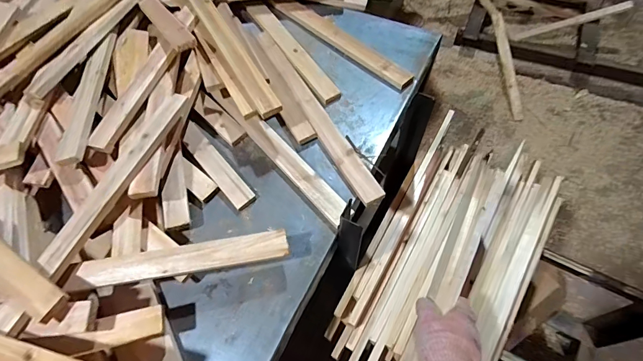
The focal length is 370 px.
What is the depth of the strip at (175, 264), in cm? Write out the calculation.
Opposite edges: (68, 278), (287, 243)
True span ~ 32.8 cm
Span in the image = sqrt((287 - 68)**2 + (278 - 243)**2) = 222 px
Depth = focal length * true span / span in the image = 370 * 32.8 / 222 = 54.7 cm
